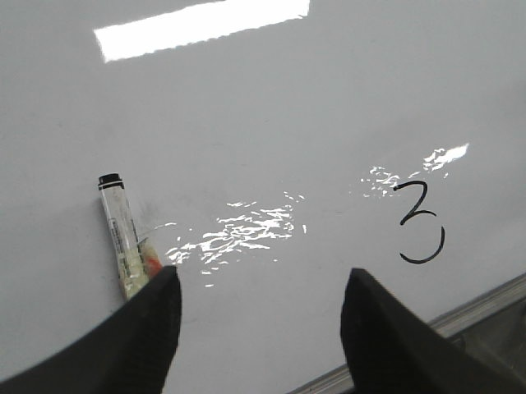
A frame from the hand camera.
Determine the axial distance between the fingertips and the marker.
14.2 centimetres
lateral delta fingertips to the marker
8.5 centimetres to the left
